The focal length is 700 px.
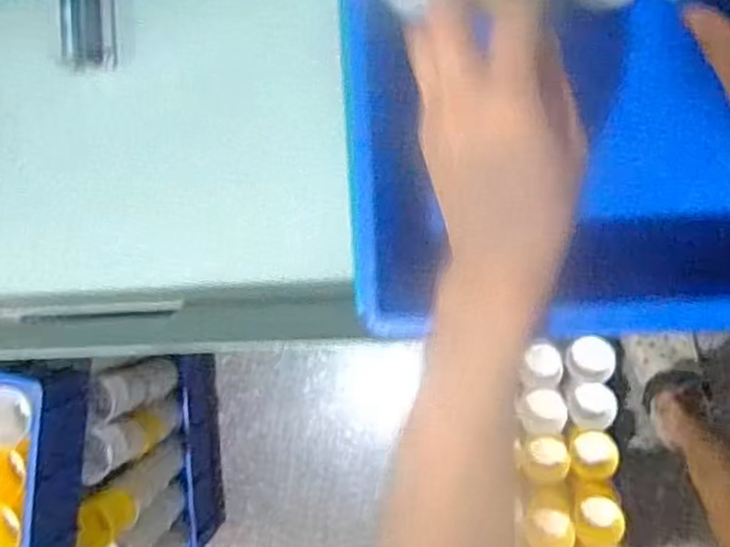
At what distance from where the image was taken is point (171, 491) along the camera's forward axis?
3.494ft

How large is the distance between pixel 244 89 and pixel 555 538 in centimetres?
67.5

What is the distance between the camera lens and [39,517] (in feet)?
2.77

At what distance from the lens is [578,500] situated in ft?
3.14

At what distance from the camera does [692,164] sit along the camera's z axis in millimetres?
434

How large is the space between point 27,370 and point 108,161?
0.28m

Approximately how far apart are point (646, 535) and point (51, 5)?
106.9 centimetres

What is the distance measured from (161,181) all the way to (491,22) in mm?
434

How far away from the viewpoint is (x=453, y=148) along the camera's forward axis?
29.5 centimetres

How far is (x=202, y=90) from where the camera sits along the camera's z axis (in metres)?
0.63

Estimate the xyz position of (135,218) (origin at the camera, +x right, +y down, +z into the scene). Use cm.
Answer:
(-20.8, -5.6, 65.0)

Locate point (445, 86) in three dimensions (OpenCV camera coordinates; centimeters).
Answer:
(3.5, -8.2, 29.0)

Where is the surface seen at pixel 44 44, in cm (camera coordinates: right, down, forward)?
(-27.0, -19.8, 58.6)

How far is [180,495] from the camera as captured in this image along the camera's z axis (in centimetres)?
108.7

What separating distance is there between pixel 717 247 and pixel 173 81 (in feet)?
1.53

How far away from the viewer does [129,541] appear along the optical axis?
3.194 ft

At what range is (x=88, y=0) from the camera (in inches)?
22.45
